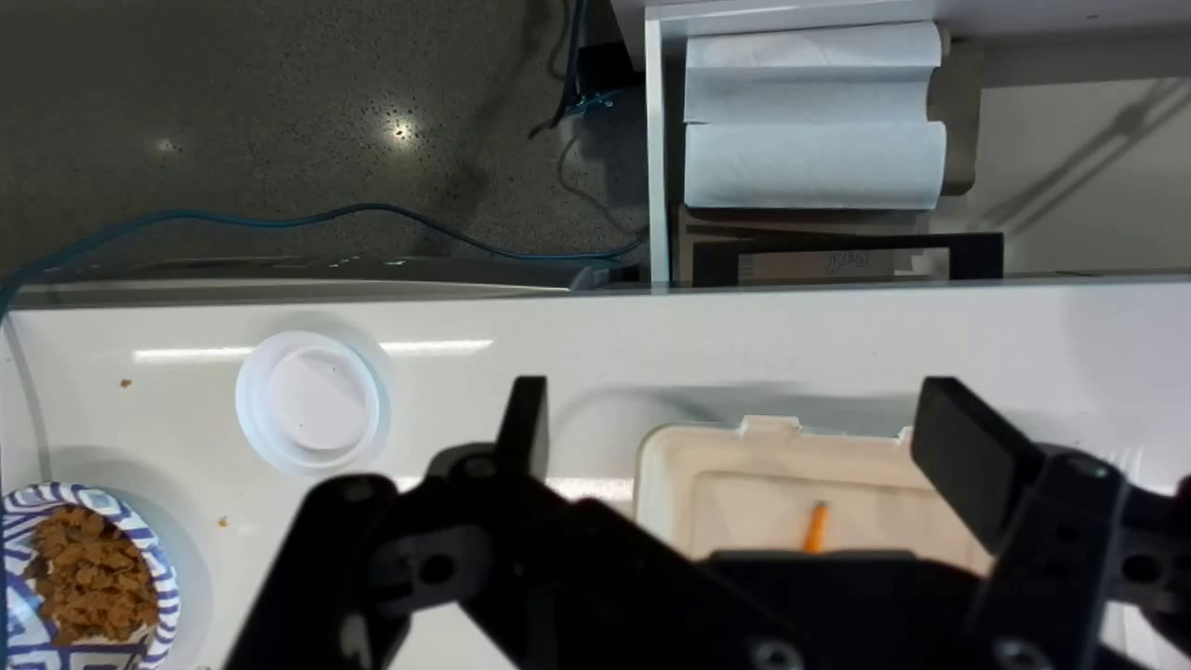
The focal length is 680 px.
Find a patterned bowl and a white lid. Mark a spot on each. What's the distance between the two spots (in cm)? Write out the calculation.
Patterned bowl: pixel (92, 568), depth ≈ 47.0 cm
White lid: pixel (312, 410), depth ≈ 44.4 cm
Difference in the image plane ≈ 19.6 cm
Depth difference = 47.0 - 44.4 = 2.6 cm
Straight-line distance = √(difference in the image plane² + depth difference²) = √(19.6² + 2.6²) = 19.8 cm
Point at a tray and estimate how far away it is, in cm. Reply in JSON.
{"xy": [734, 512], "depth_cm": 41.3}
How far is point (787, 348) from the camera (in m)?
0.400
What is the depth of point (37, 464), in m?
0.483
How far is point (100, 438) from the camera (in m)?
0.473
